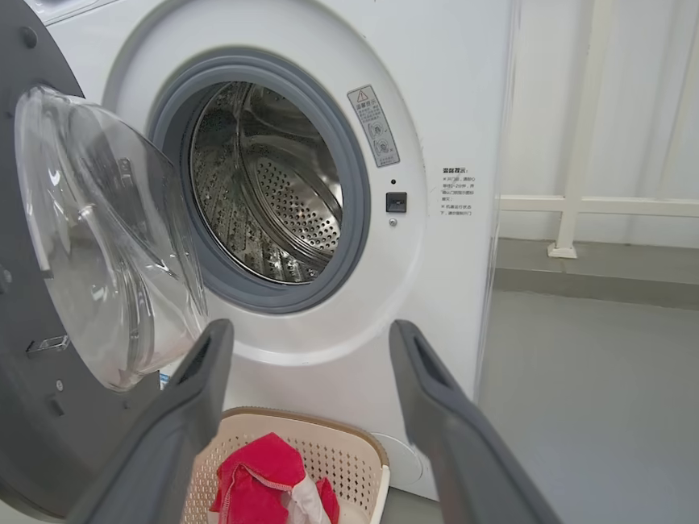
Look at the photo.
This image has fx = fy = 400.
is the spot at (299, 361) further away than 1.1 m from cam
Answer:
Nope.
is the spot at (289, 363) further away than 0.3 m from cam
Answer:
Yep.
is the spot at (532, 165) further away than 2 m from cam
Answer:
Nope.
is the spot at (609, 183) further away than 0.6 m from cam
Answer:
Yep.
is the spot at (381, 173) further away than 0.2 m from cam
Answer:
Yep.
is the spot at (479, 160) further away than 0.19 m from cam
Answer:
Yep.
